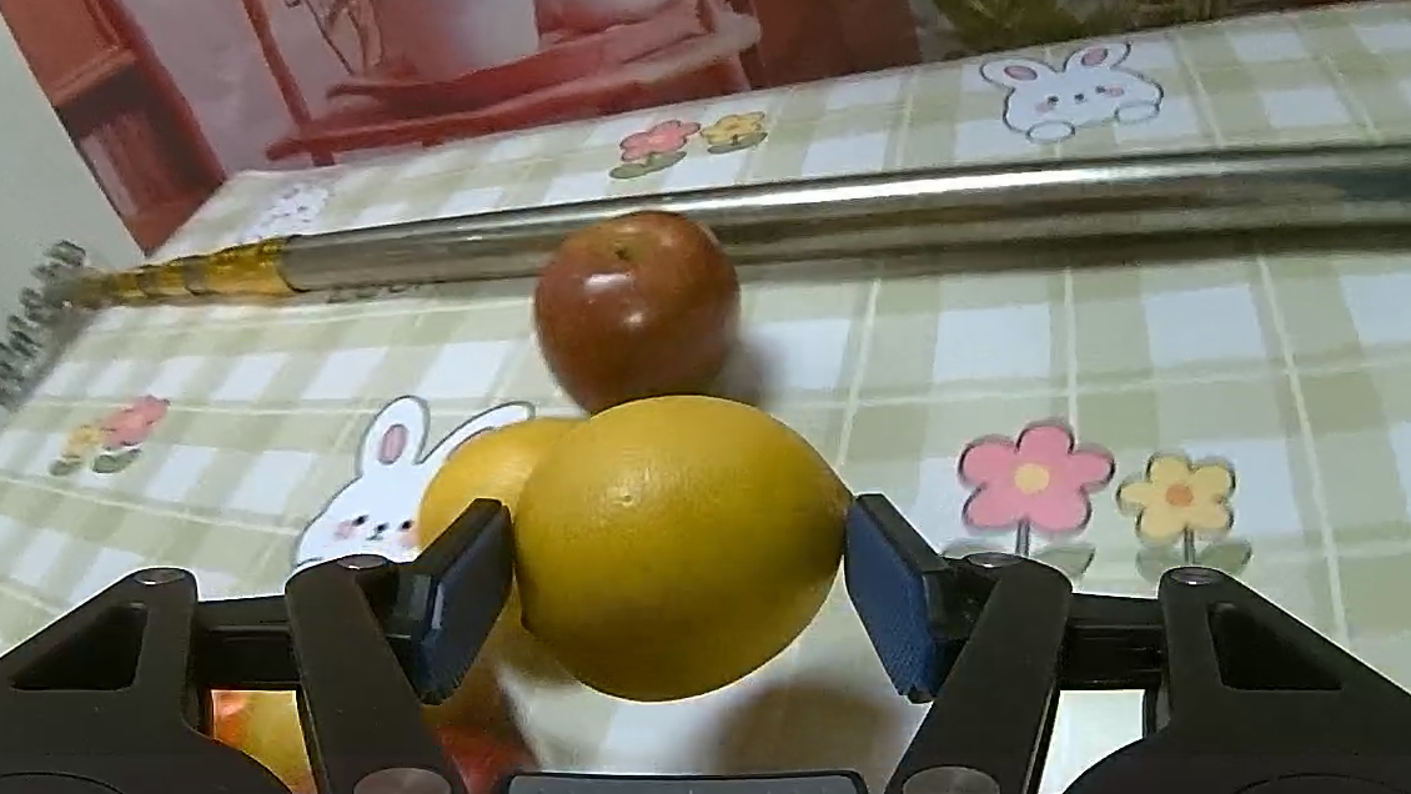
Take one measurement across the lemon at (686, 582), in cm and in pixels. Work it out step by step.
Physical size ≈ 4.5 cm
Edge pixels: (673, 397), (695, 695)
Apparent size = √((695 - 673)² + (695 - 397)²) = 299 px
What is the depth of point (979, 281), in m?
0.30
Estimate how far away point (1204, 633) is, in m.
0.08
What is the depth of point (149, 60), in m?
0.76
